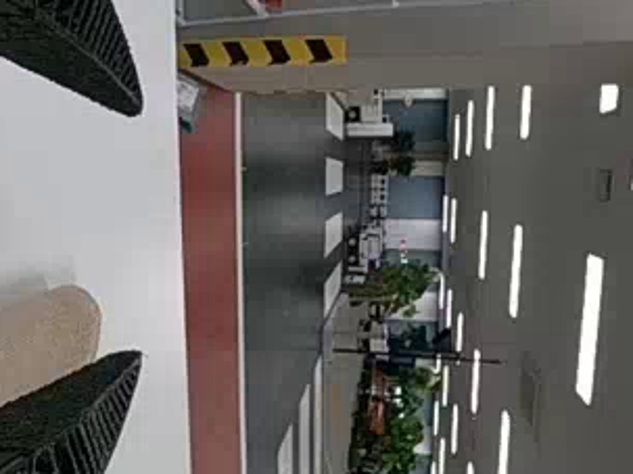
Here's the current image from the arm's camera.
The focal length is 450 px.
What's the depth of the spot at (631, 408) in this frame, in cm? 309.8 centimeters or so.
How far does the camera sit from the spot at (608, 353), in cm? The depth is 345.2 centimeters.
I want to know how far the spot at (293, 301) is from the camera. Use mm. 4856 millimeters from the camera.
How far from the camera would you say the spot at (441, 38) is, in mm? 1834 millimeters or so.
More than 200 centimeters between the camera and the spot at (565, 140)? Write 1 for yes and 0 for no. 1
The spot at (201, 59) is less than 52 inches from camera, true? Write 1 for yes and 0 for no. 0
